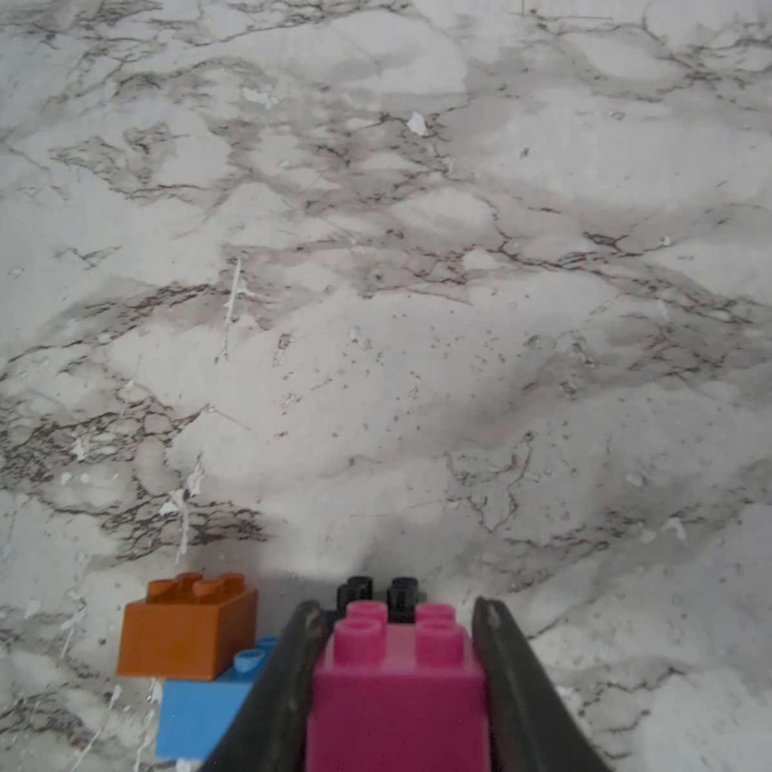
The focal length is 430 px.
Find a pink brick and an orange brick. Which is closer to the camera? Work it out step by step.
Pink brick: pixel (397, 714), depth ≈ 7.3 cm
Orange brick: pixel (191, 625), depth ≈ 13.3 cm
Compare the depths: 7.3 < 13.3
Closer: pink brick
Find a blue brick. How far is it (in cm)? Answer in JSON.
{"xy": [200, 706], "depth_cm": 12.7}
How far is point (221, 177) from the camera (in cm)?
21.1
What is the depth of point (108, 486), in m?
0.179
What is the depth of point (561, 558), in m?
0.156
